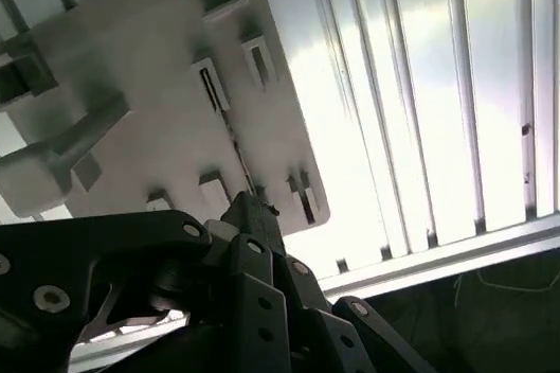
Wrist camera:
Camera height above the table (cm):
31
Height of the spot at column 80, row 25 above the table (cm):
0
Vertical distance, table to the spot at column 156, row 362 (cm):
26
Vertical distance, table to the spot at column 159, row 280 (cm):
23
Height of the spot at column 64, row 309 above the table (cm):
26
